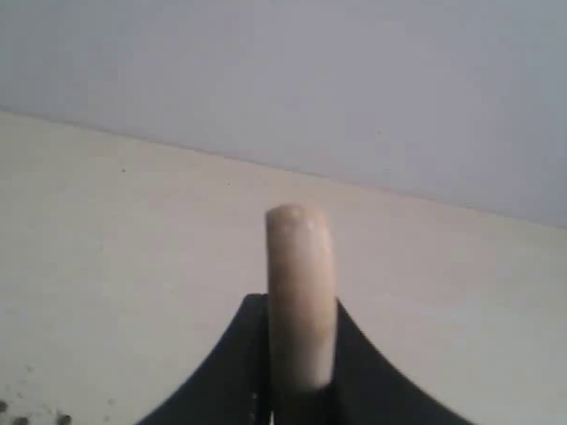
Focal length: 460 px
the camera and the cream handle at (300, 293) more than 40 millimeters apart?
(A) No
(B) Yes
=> B
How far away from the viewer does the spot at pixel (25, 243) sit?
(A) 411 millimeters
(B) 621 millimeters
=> A
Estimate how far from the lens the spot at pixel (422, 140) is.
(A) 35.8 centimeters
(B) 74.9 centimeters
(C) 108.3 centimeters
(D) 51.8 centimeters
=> D
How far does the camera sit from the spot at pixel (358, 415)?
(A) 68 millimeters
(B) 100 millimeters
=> A
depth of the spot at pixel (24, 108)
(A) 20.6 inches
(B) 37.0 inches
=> A
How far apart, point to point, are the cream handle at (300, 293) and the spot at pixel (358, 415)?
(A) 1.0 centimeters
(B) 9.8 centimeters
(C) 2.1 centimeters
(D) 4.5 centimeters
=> C
